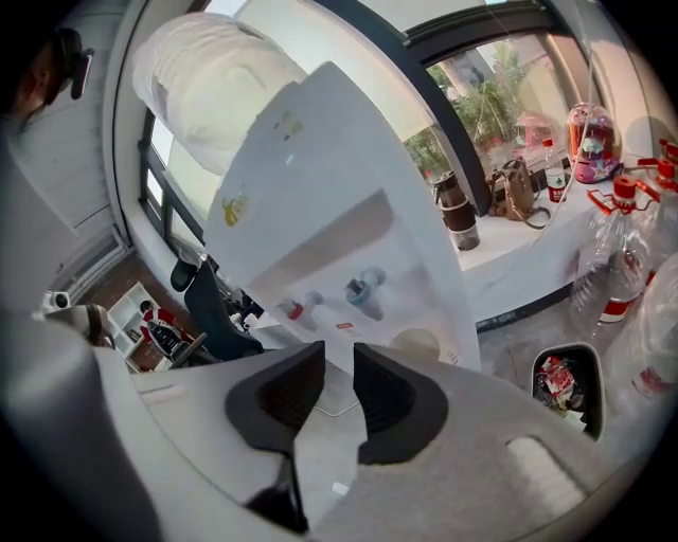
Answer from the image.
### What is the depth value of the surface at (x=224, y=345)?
77.8 centimetres.

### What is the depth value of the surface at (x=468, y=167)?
40.3 centimetres.

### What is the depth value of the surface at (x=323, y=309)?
25.2 centimetres.

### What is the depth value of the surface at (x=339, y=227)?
13.2 centimetres.

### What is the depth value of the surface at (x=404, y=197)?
10.0 centimetres.

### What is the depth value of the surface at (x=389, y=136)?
7.9 centimetres.

